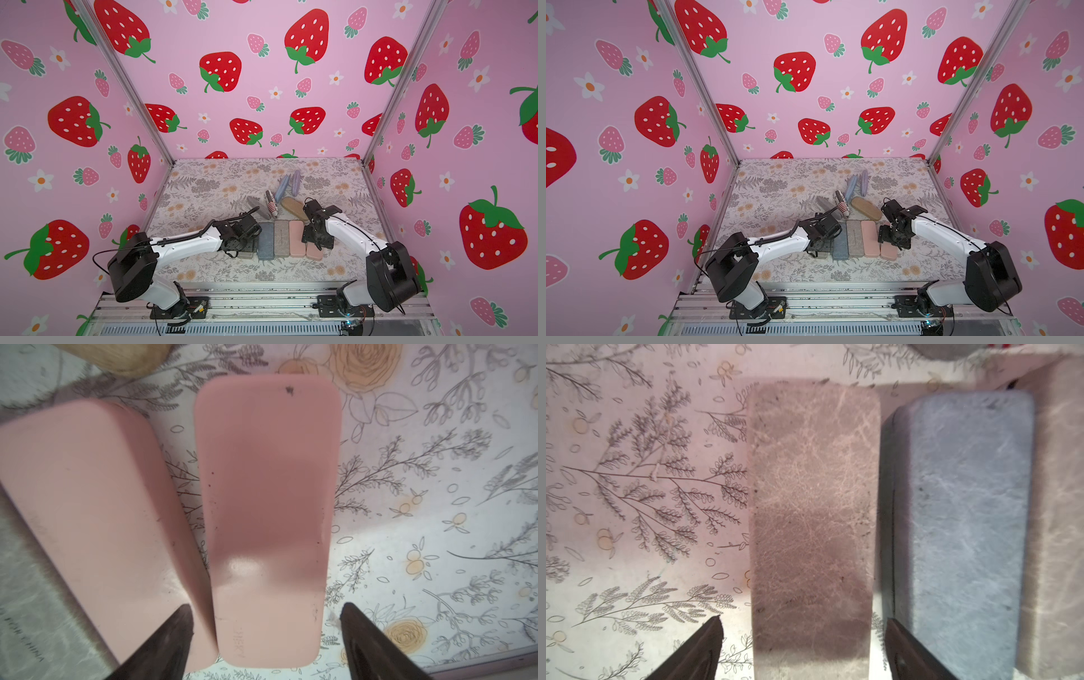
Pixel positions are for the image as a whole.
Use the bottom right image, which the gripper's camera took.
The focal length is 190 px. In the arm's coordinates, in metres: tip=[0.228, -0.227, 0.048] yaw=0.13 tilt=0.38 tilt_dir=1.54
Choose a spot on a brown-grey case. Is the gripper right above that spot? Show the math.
Brown-grey case: at (810, 518)
Where the gripper would land: (807, 616)
Gap right in the image ≈ 0.001 m
Gap up in the image ≈ 0.049 m
Image right, in the arm's axes = (cos(yaw), sin(yaw)) = (cos(0.13), sin(0.13)) = (0.992, 0.130)
Image up, in the arm's axes = (-sin(yaw), cos(yaw)) = (-0.130, 0.992)
Move = gap right · image right + gap up · image up = 0.001 · (0.992, 0.130) + 0.049 · (-0.130, 0.992) = (-0.005, 0.049) m
New position = tip + move = (0.228, -0.227) + (-0.005, 0.049) = (0.223, -0.178) m
Distance to move = √((-0.005)² + 0.049²) = 0.049 m
Lined up (within 0.02 m)? 0.049 ≥ 0.02, so no
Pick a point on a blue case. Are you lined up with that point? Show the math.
Blue case: at (968, 518)
Where the gripper would land: (807, 616)
Gap right in the image ≈ 0.082 m
Gap up in the image ≈ 0.050 m
Image right, in the arm's axes = (cos(yaw), sin(yaw)) = (cos(0.13), sin(0.13)) = (0.992, 0.130)
Image up, in the arm's axes = (-sin(yaw), cos(yaw)) = (-0.130, 0.992)
Move = gap right · image right + gap up · image up = 0.082 · (0.992, 0.130) + 0.050 · (-0.130, 0.992) = (0.075, 0.060) m
New position = tip + move = (0.228, -0.227) + (0.075, 0.060) = (0.303, -0.167) m
Distance to move = √(0.075² + 0.060²) = 0.096 m
Lined up (within 0.02 m)? 0.096 ≥ 0.02, so no
